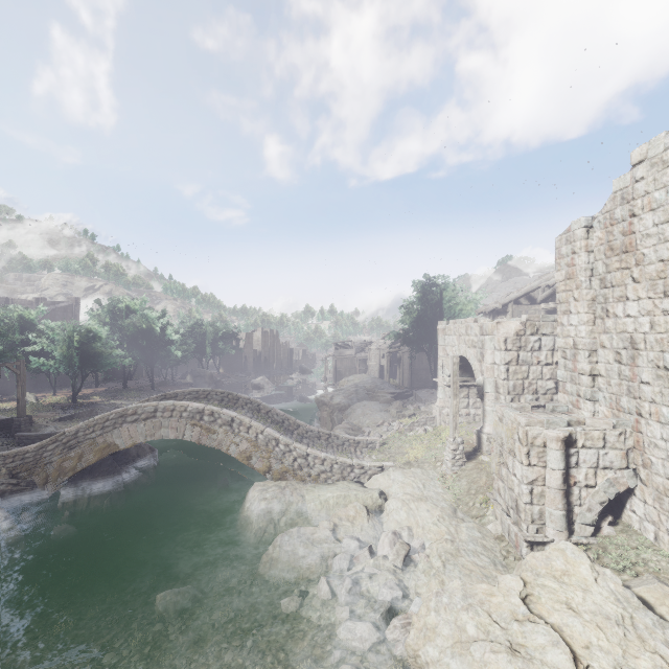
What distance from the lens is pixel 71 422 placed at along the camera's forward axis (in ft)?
86.0

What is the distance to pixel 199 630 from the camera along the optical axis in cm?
875

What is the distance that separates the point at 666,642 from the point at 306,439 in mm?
14996

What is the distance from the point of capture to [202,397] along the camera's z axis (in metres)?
18.9

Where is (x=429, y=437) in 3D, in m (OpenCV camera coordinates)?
(5.21, 5.67, 18.41)

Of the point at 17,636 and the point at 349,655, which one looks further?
the point at 17,636

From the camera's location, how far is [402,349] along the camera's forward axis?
4984 centimetres

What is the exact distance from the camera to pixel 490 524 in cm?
1040

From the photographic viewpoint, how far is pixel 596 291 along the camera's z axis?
9680 millimetres

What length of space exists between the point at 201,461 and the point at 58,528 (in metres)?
9.04

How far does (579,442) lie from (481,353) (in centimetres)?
767

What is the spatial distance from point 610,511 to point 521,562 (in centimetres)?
477

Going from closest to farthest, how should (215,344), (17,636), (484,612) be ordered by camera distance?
(484,612) → (17,636) → (215,344)

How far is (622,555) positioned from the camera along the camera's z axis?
7.84m

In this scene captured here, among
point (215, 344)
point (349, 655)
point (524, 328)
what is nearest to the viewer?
point (349, 655)

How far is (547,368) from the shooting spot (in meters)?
14.3

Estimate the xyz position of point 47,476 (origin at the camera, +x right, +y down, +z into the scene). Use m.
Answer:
(-12.80, 6.32, 14.92)

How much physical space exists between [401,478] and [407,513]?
95.3 inches

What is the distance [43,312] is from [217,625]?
1529 inches

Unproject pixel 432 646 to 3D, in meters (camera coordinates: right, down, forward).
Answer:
(1.74, 5.57, 5.97)

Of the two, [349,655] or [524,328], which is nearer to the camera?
[349,655]

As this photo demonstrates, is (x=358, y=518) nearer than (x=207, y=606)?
No

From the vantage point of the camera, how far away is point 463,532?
10328 millimetres
